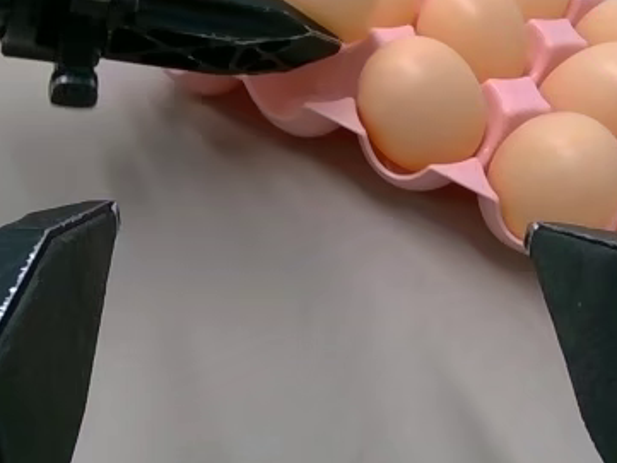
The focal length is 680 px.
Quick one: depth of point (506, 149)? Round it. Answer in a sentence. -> Its depth is about 0.22 m.
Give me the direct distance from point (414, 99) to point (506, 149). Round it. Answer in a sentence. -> I'd say 0.03 m.
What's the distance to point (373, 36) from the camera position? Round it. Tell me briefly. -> About 0.24 m from the camera.
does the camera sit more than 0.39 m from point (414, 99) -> no
